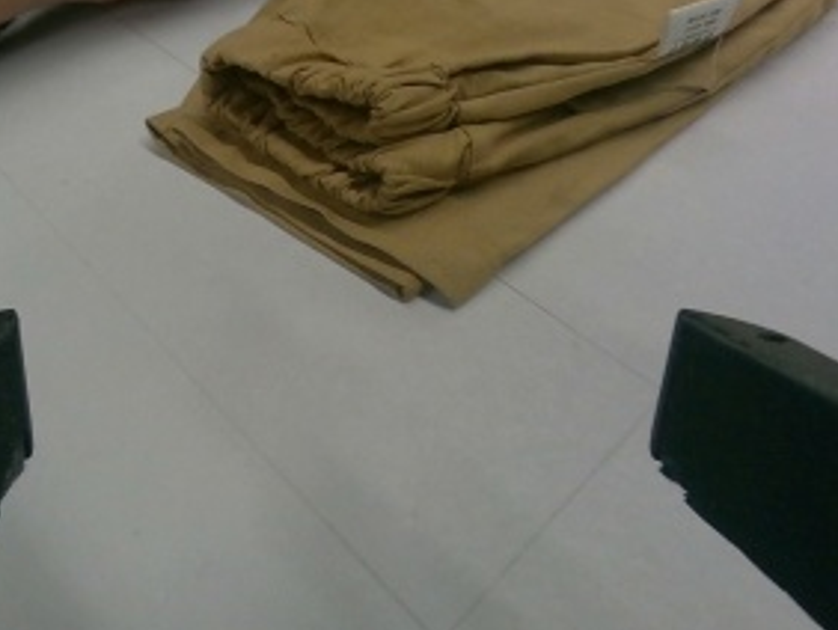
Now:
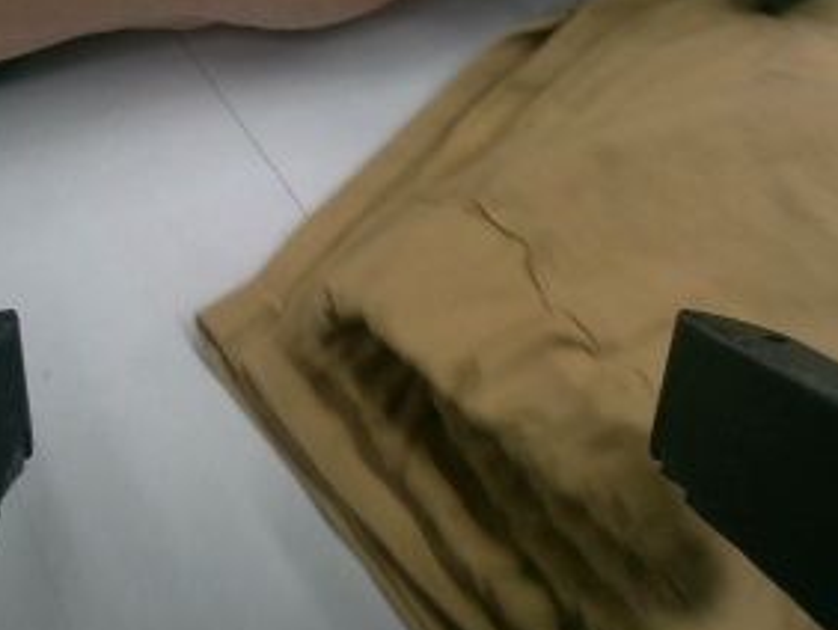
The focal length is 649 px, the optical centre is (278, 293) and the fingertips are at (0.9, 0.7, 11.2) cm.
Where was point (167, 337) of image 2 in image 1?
[131, 149]
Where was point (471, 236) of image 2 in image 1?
[274, 27]
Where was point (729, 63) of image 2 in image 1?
out of view
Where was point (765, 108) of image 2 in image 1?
out of view
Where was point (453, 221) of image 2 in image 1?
[265, 23]
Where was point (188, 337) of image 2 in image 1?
[145, 144]
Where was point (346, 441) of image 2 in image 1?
[239, 155]
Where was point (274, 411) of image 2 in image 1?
[198, 149]
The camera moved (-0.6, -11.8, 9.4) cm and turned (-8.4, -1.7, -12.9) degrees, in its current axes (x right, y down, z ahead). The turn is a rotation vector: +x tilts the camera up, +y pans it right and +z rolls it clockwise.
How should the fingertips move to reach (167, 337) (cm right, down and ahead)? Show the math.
Same point in image 1: (131, 149)
Lens distortion: small
With the camera's turn undone = (131, 149) rotated by (8.4, 1.7, 12.9) degrees = (193, 18)
Disparity in y = 18 - 337 = -319 px
Pixels from centre = 18 - 293 = -275 px
Depth = (focal length × move down - pixels from centre × move ahead) / disparity = (649 × (-11.8) - (-275) × 9.4) / (-319) = (-7658.2 - (-2585)) / (-319) = -5073.2 / (-319) = 15.9 cm
Right of the camera = (x - centre x) × depth / focal length = (167 - 278) × 15.9 / 649 = -2.7 cm
Down from the camera = (y - centre y) × depth / focal length = (337 - 293) × 15.9 / 649 = 1.1 cm
From the fingertips = (right, down, depth) - fingertips = (-2.7, 1.1, 15.9) - (0.9, 0.7, 11.2) = (-3.6, 0.4, 4.7) cm
Between the fingers? no
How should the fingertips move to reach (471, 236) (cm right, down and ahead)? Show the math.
Same point in image 1: (274, 27)
Lens distortion: small
With the camera's turn undone = (274, 27) rotated by (8.4, 1.7, 12.9) degrees = (369, -83)
Disparity in y = -83 - 236 = -319 px
Pixels from centre = -83 - 293 = -376 px
Depth = (focal length × move down - pixels from centre × move ahead) / disparity = (649 × (-11.8) - (-376) × 9.4) / (-319) = (-7658.2 - (-3534.4)) / (-319) = -4123.8 / (-319) = 12.9 cm
Right of the camera = (x - centre x) × depth / focal length = (471 - 278) × 12.9 / 649 = 3.8 cm
Down from the camera = (y - centre y) × depth / focal length = (236 - 293) × 12.9 / 649 = -1.1 cm
From the fingertips = (right, down, depth) - fingertips = (3.8, -1.1, 12.9) - (0.9, 0.7, 11.2) = (2.9, -1.8, 1.7) cm
Between the fingers? no
